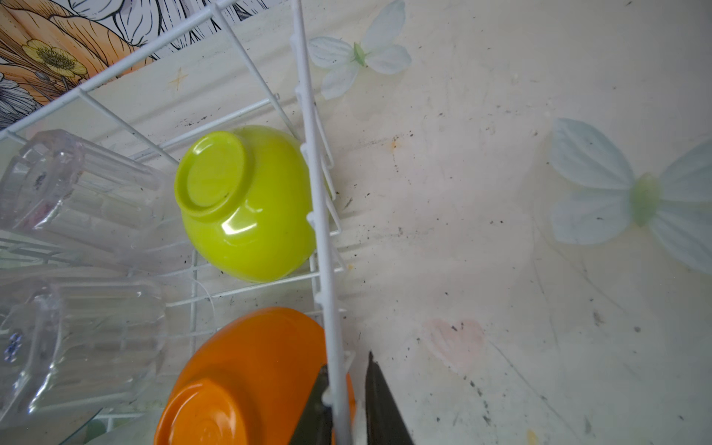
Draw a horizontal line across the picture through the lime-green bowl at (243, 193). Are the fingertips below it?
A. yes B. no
A
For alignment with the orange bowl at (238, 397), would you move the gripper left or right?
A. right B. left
B
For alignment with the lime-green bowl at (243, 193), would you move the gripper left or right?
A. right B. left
B
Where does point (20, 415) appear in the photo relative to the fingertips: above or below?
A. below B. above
A
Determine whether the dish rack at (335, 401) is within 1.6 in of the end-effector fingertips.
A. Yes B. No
A
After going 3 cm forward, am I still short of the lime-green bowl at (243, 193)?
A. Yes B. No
A
